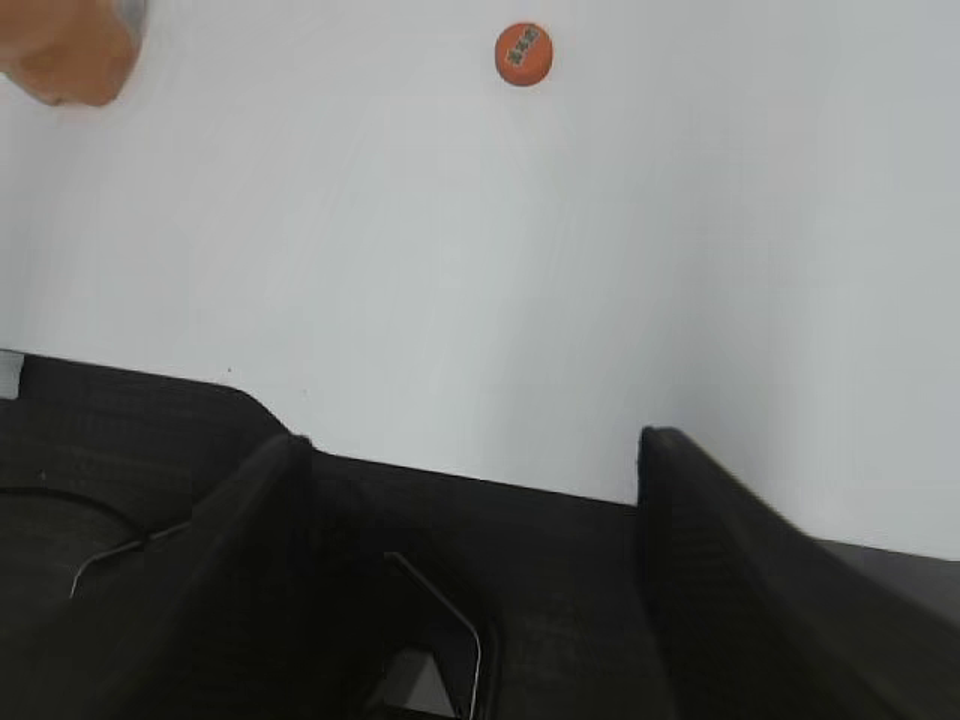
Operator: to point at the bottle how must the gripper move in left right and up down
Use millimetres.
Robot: left by 188 and up by 49
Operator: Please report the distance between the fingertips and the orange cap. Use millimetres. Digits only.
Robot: 305
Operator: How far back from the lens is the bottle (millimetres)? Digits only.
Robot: 352
